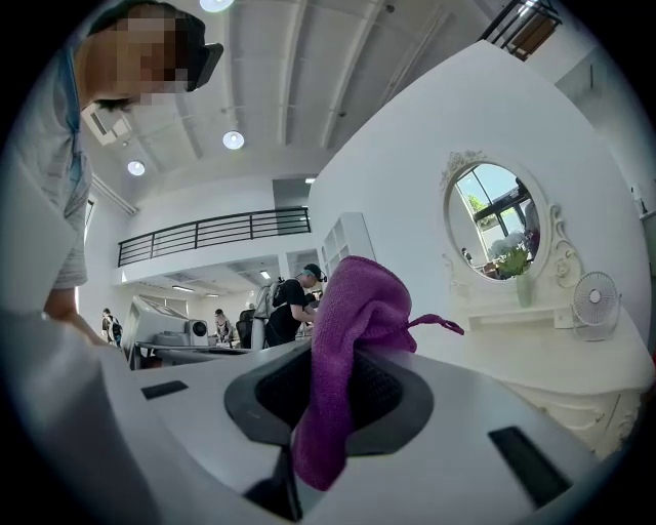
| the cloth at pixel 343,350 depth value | 0.09 m. |
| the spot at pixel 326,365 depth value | 0.08 m. |
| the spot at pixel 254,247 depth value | 3.50 m. |
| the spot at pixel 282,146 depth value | 4.21 m. |
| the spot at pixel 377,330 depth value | 0.10 m. |
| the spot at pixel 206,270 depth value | 3.40 m. |
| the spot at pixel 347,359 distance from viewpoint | 0.08 m. |
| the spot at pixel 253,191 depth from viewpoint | 3.97 m. |
